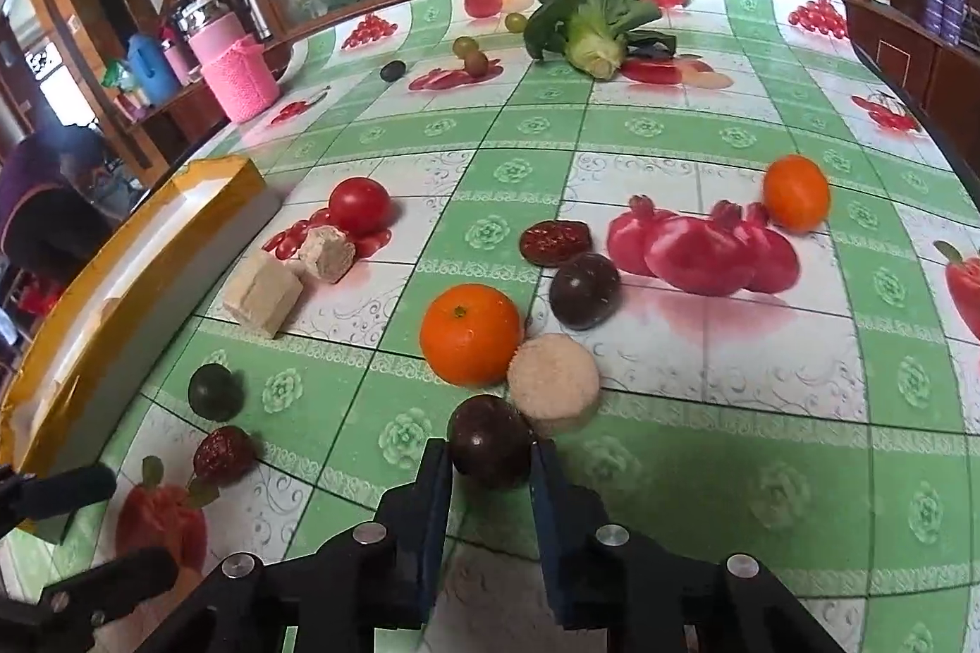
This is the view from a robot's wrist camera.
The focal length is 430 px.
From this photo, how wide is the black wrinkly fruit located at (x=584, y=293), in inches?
about 1.1 inches
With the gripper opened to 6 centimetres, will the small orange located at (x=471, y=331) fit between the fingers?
yes
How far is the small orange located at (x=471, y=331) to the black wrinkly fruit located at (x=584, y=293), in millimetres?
about 41 millimetres
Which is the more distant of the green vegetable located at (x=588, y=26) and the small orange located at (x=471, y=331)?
the green vegetable
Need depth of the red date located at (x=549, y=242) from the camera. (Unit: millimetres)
about 167 millimetres
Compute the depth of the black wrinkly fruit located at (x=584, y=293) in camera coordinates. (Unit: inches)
about 5.6 inches
